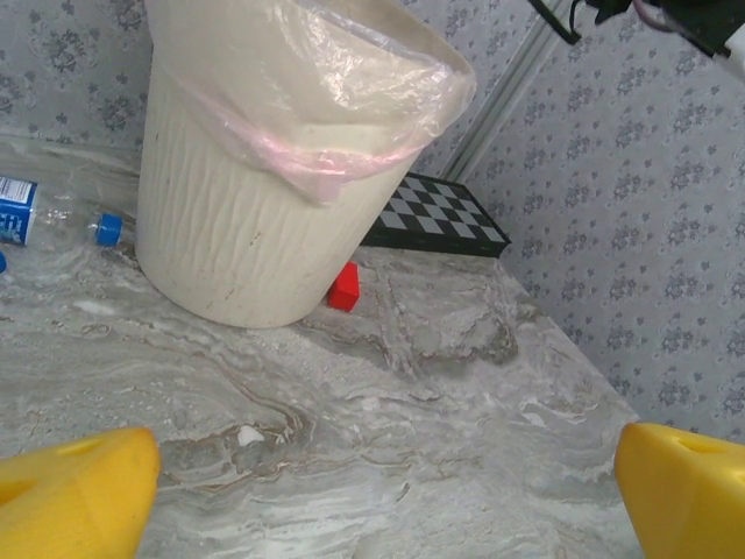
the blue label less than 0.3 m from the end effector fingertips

No.

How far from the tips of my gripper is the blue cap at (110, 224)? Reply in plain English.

About 0.437 m straight-line.

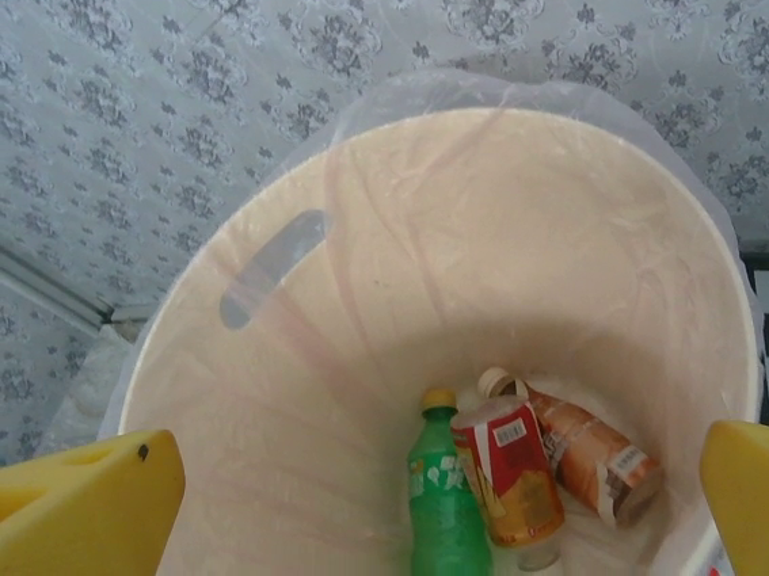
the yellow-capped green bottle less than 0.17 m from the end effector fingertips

No.

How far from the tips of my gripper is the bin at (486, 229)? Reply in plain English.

About 0.264 m straight-line.

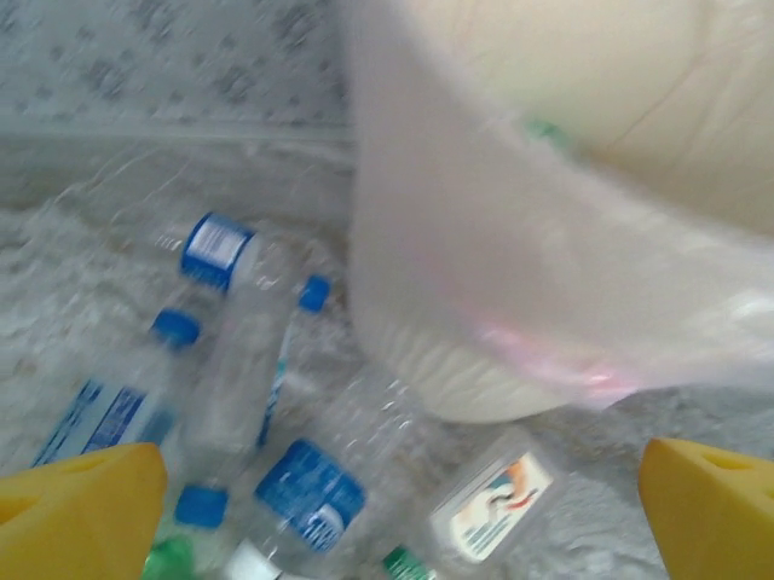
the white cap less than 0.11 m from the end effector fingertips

No.

